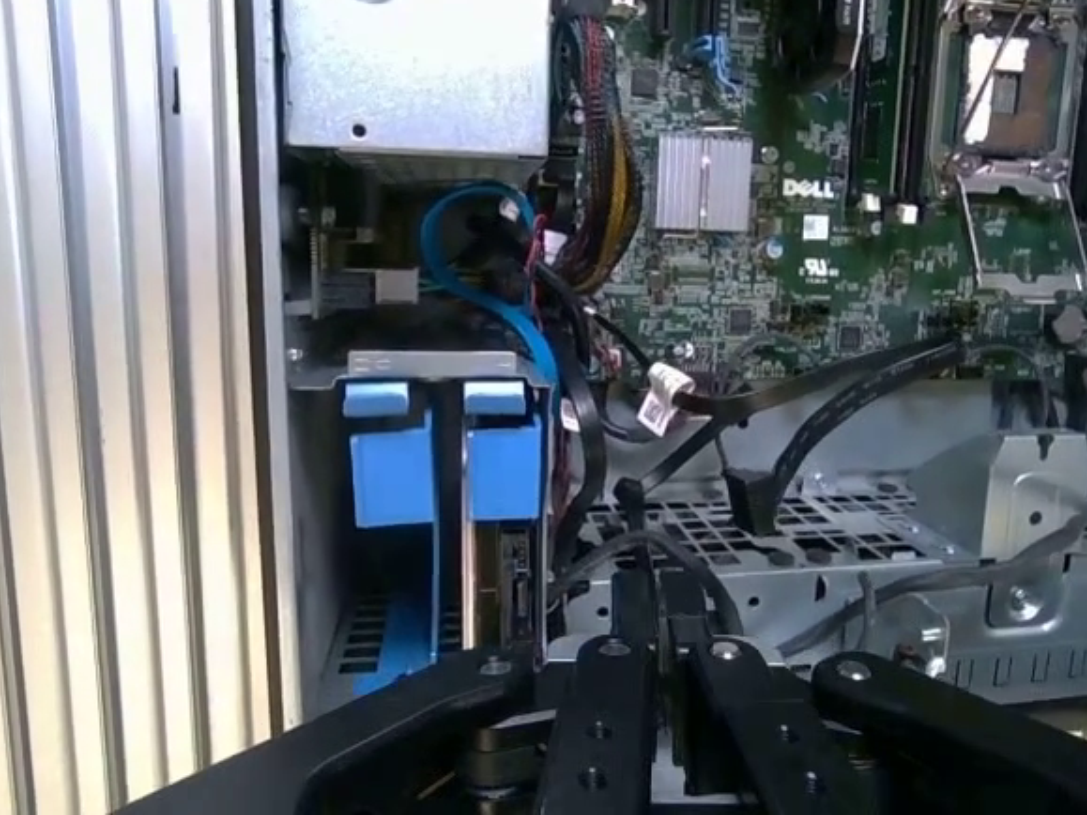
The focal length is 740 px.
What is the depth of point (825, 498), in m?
0.377
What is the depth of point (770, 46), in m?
0.333
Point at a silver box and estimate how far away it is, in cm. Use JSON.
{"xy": [415, 72], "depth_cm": 17.6}
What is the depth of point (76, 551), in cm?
33.3
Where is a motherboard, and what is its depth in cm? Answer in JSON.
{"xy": [845, 237], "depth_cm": 35.6}
